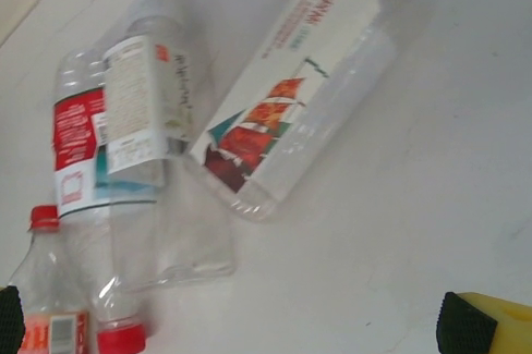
forward gap from the gripper tips along the gripper's axis to the green-capped bottle located at (314,61) (centimetres) = 12.9
the green-capped bottle located at (314,61) alignment move from the gripper axis (centimetres) = 3.9 to the right, 2.3 up
